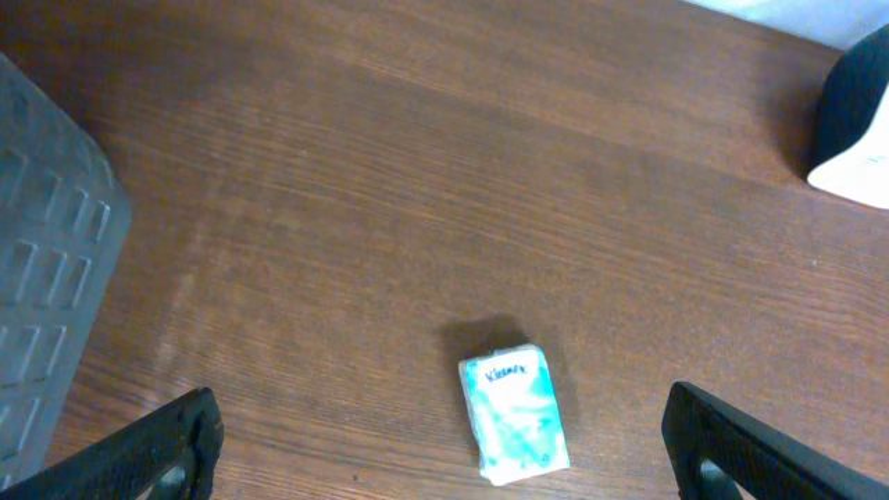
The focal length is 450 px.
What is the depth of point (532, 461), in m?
0.271
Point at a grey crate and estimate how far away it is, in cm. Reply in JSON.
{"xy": [63, 199], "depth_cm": 21.3}
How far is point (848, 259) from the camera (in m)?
0.358
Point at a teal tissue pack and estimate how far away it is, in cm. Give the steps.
Position in the image: (504, 377)
Edge pixels: (472, 424), (557, 405)
Size in the image = √((557 - 472)² + (424 - 405)²) = 87 px
True size ≈ 5.4 cm
Depth = focal length × true size / size in the image = 450 × 5.4 / 87 = 27.9 cm
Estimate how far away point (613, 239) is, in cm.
33.7
